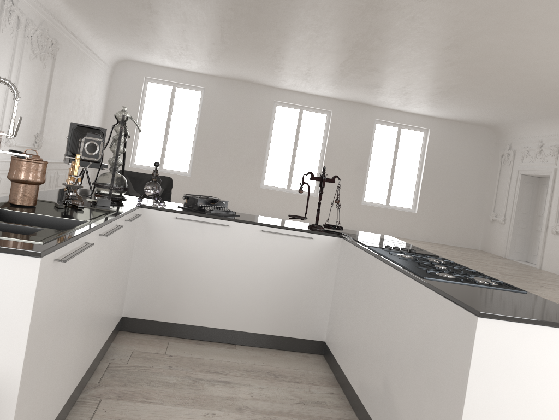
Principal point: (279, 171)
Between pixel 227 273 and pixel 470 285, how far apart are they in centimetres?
176

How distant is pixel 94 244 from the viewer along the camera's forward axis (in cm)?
217

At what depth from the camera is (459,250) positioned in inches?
545

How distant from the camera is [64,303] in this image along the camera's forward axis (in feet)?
6.01

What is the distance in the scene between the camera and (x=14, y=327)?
1.48 meters

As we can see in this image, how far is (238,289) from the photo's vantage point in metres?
3.44

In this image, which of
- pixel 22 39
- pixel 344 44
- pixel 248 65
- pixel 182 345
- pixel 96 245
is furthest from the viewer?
pixel 248 65

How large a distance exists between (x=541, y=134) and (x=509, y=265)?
12.4 feet

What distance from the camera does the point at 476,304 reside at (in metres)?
1.79

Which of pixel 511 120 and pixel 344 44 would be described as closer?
pixel 344 44

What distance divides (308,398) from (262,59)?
9105 mm

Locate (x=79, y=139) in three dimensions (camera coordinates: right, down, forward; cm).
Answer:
(-275, -44, 666)

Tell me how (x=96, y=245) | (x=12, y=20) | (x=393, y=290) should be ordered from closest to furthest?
(x=96, y=245) < (x=393, y=290) < (x=12, y=20)

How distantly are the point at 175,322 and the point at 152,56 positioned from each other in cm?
1051

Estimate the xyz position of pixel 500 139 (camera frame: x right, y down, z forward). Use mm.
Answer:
(6854, -994, 14942)

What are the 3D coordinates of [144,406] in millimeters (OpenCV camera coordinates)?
(-670, 1167, 2403)

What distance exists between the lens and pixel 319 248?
11.5ft

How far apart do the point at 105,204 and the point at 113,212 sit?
0.28 meters

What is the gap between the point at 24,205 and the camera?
2.43m

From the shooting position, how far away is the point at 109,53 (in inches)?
497

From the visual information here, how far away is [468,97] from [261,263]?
9.54 metres

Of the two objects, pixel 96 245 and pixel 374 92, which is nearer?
pixel 96 245

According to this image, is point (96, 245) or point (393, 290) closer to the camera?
point (96, 245)
